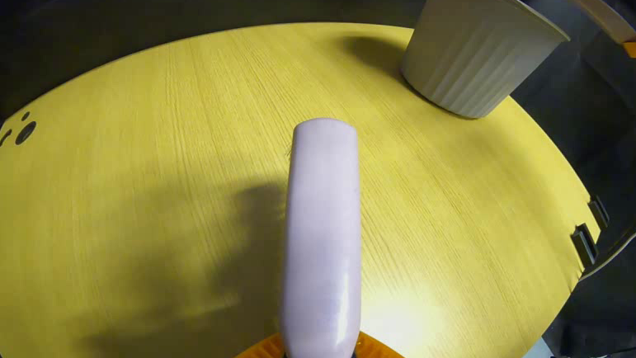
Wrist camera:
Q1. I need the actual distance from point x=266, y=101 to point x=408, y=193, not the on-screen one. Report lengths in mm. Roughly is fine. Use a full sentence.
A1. The Euclidean distance from point x=266, y=101 to point x=408, y=193 measures 173mm.

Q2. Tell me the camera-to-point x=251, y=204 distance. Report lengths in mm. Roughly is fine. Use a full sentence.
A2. Point x=251, y=204 is at a depth of 193mm.

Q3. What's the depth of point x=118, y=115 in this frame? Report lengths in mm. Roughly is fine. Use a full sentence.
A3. The estimated depth of point x=118, y=115 from the camera is 215mm.

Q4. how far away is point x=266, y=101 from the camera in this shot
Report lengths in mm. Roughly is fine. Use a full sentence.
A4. From the viewpoint of this photo, point x=266, y=101 is 258mm away.

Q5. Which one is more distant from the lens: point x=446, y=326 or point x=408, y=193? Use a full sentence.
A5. Between point x=446, y=326 and point x=408, y=193, the object deeper in the scene is point x=408, y=193.

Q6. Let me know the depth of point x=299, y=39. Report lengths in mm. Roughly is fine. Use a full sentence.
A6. The camera is separated from point x=299, y=39 by 341mm.

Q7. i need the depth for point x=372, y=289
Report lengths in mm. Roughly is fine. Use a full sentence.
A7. The distance between the lens and point x=372, y=289 is 173mm.

